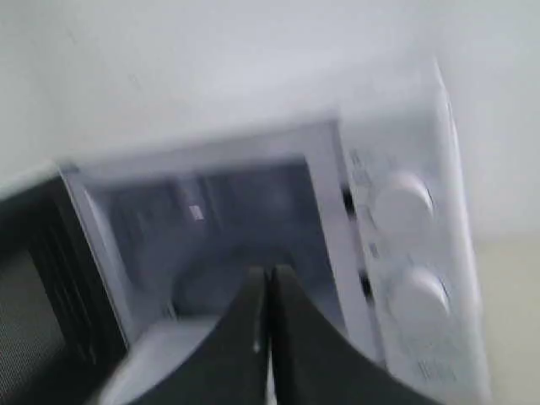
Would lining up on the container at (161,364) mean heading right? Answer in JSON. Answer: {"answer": false}
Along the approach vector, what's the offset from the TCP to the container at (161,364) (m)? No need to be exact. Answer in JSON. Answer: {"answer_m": 0.26}
